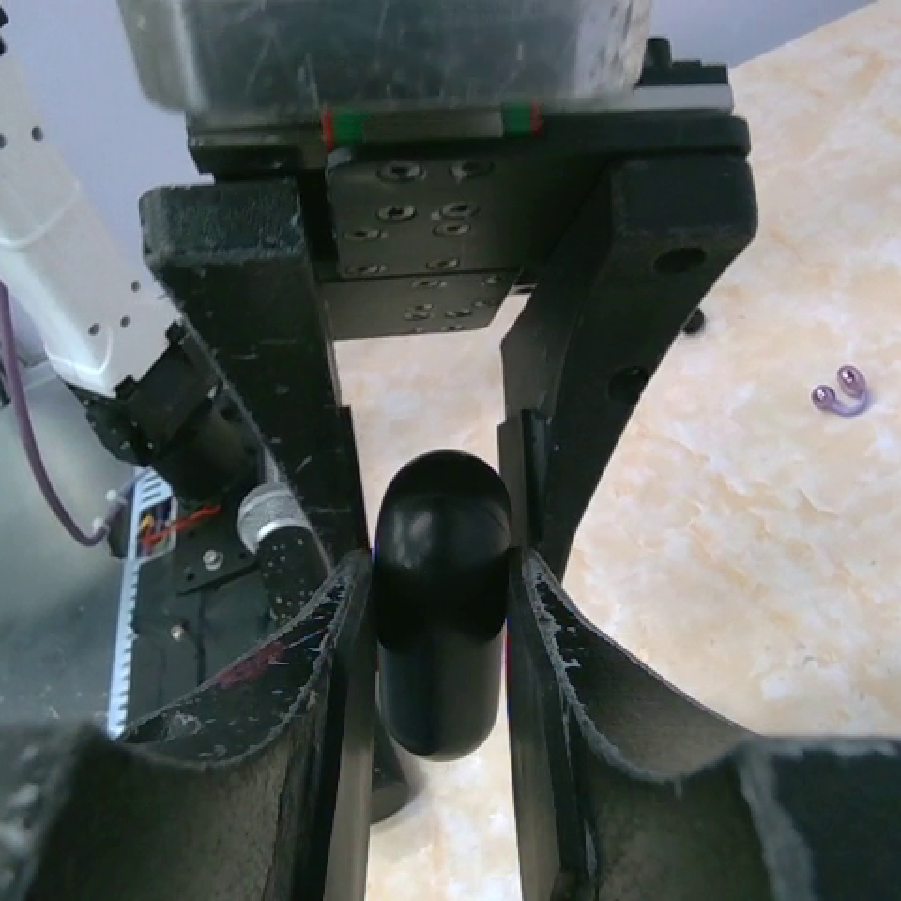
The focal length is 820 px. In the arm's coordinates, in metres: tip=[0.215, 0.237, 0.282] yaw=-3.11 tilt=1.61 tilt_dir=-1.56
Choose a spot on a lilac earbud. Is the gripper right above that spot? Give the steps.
Lilac earbud: at (853, 383)
Where the gripper would land: (448, 568)
Offset right in the image ~ 0.153 m
Offset up in the image ~ 0.256 m
Image right, in the arm's axes = (cos(yaw), sin(yaw)) = (cos(-3.11), sin(-3.11)) = (-1.000, -0.032)
Image up, in the arm's axes = (-sin(yaw), cos(yaw)) = (0.032, -1.000)
Move = offset right * image right + offset up * image up = 0.153 * (-1.000, -0.032) + 0.256 * (0.032, -1.000) = (-0.145, -0.261) m
Target = tip + move = (0.215, 0.237) + (-0.145, -0.261) = (0.070, -0.024) m
Length of the move = sqrt((-0.145)**2 + (-0.261)**2) = 0.299 m
Lined up (within 0.02 m)? 0.299 >= 0.02, so no
